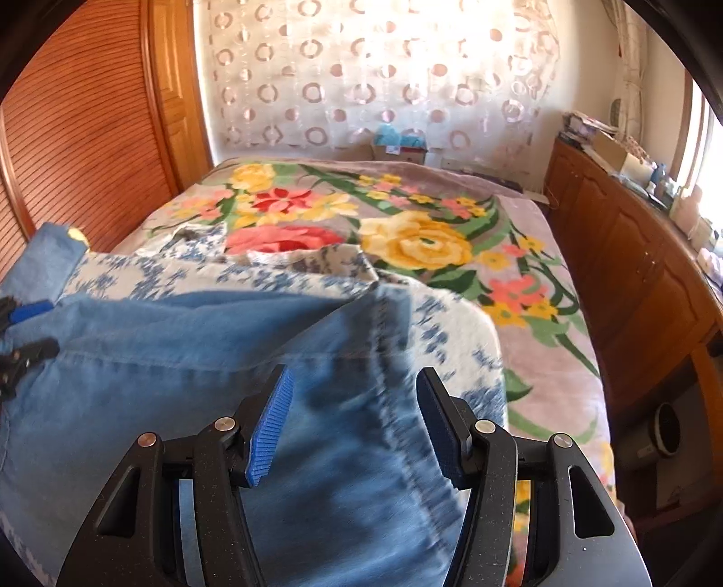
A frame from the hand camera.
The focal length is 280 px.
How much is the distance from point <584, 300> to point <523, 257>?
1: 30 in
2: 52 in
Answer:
1
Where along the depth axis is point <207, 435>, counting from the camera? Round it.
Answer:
3 in
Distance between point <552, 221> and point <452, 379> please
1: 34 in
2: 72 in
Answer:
2
